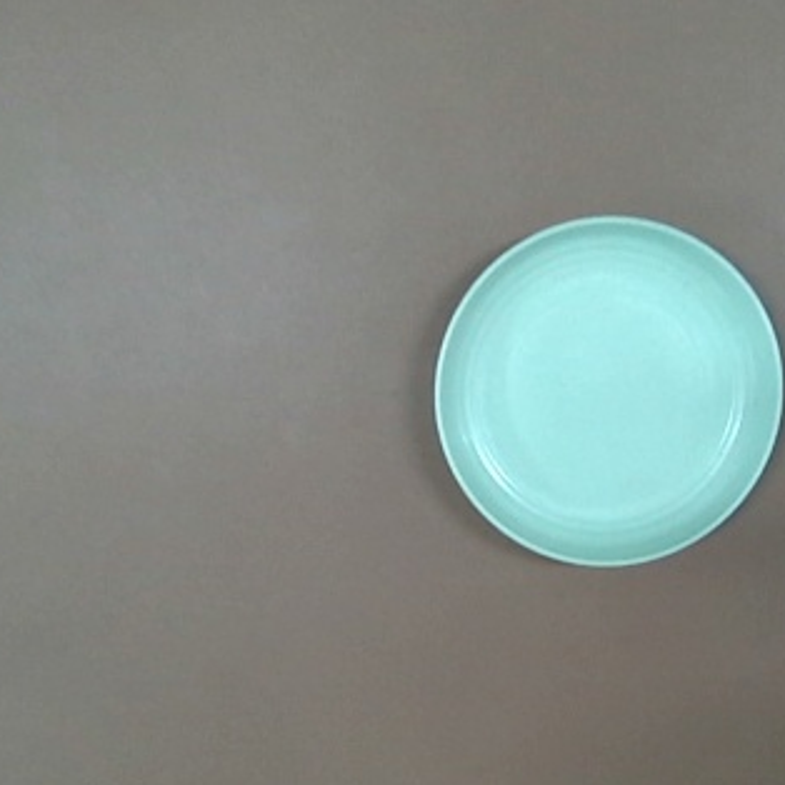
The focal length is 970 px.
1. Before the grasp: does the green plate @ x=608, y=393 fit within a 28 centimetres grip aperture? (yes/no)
Yes
